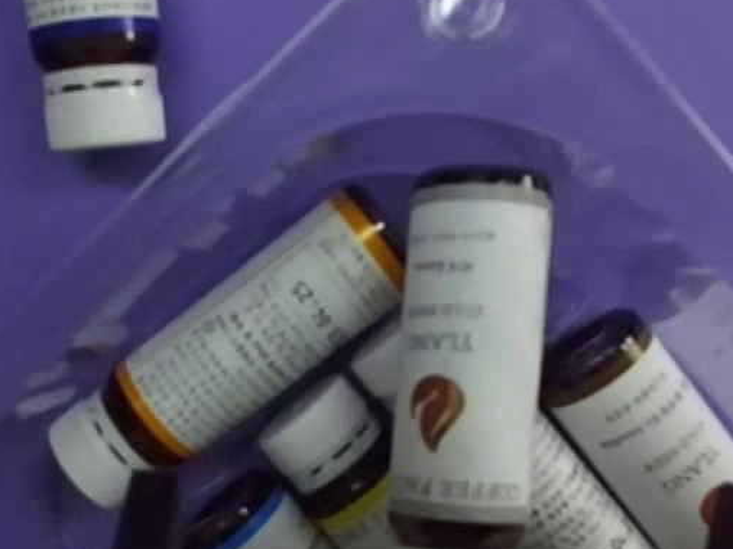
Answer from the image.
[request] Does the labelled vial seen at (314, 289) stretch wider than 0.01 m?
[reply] yes
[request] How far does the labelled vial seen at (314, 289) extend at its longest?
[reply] 0.076 m
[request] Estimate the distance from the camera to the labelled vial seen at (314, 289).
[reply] 0.192 m
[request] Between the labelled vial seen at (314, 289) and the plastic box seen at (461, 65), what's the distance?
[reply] 0.055 m
